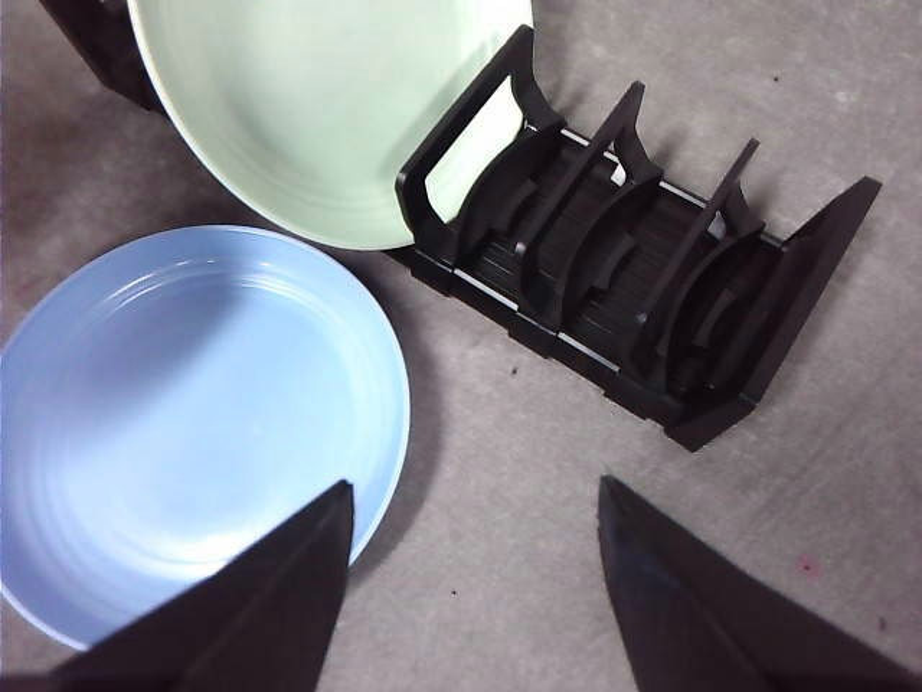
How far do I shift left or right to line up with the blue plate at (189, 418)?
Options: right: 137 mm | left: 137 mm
left: 137 mm
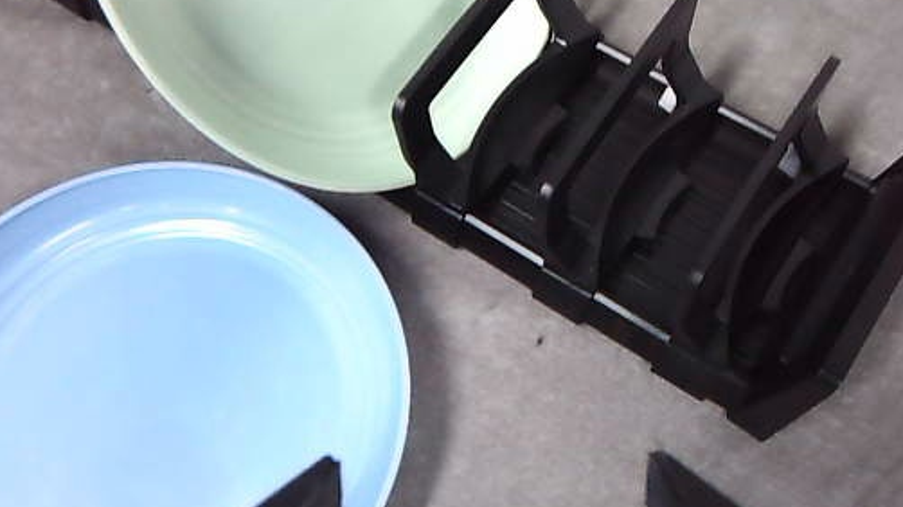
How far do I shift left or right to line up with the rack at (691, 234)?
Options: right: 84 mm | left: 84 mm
right: 84 mm
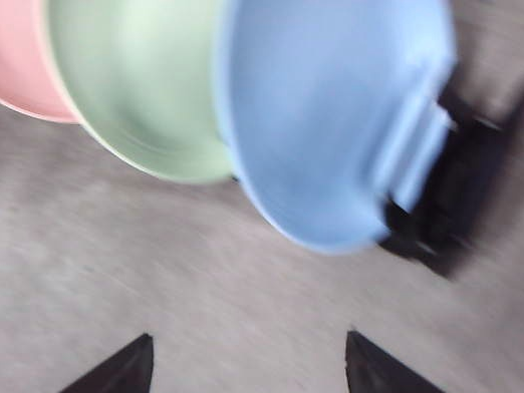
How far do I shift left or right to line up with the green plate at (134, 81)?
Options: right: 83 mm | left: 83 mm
left: 83 mm
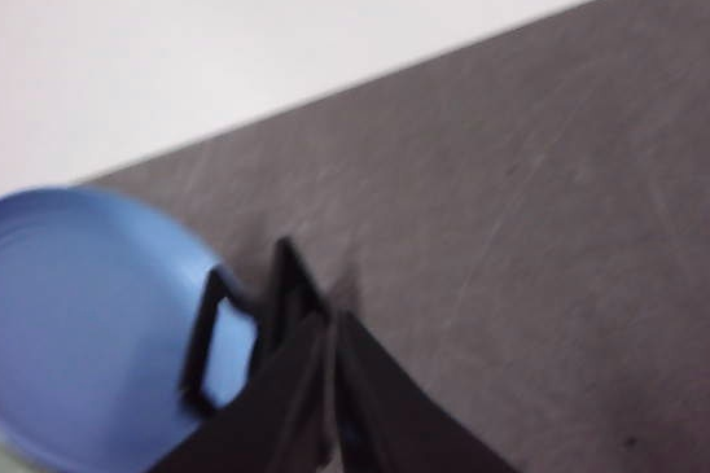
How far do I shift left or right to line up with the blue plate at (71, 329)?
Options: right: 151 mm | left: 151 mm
left: 151 mm
